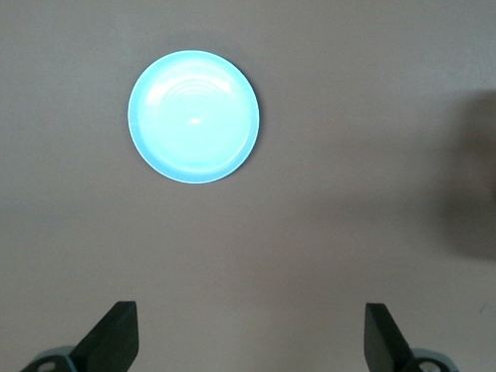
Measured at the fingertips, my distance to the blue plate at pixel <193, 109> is 43.6 centimetres.
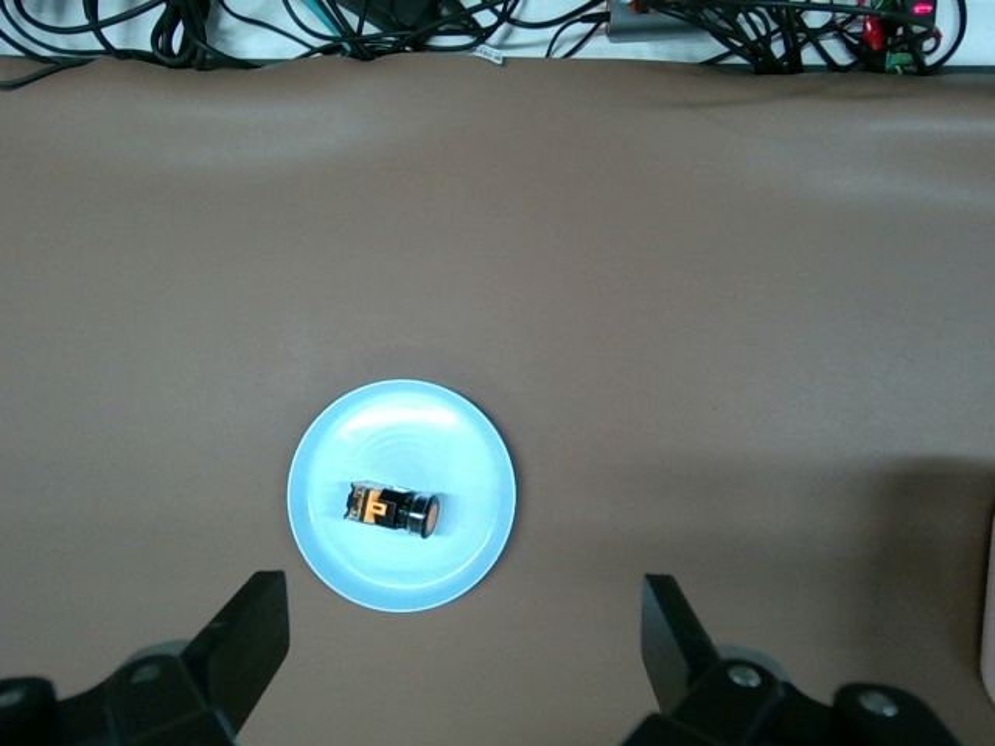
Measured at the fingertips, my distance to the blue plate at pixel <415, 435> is 34.3 centimetres.
